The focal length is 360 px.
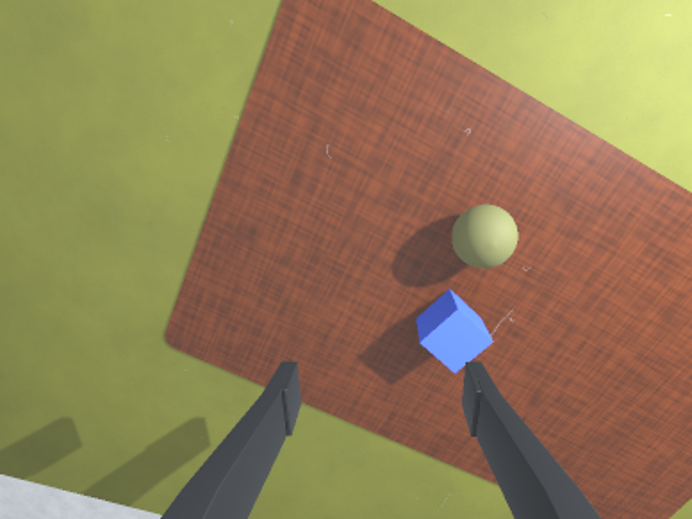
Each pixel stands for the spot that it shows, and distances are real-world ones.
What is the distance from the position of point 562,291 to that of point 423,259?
0.103m

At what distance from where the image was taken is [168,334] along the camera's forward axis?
0.292 metres

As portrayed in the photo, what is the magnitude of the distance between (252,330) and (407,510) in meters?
0.224

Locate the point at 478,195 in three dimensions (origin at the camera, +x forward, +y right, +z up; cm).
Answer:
(23.3, 8.9, 4.2)

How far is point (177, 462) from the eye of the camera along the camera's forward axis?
335 mm

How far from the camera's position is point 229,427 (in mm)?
316

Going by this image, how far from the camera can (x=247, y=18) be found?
222 mm

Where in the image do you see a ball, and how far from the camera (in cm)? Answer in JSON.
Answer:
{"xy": [484, 236], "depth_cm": 20.2}

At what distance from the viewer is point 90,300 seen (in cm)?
29.2

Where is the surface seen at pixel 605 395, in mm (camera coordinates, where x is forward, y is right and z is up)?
(266, 207, -108)

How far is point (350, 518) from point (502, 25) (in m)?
0.408

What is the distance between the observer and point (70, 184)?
0.871 feet

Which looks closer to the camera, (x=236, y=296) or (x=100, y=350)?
(x=236, y=296)

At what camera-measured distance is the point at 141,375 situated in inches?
12.16

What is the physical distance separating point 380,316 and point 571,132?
0.571 ft

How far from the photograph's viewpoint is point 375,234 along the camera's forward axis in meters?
0.249

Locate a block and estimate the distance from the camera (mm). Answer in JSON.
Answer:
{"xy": [452, 330], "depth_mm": 227}
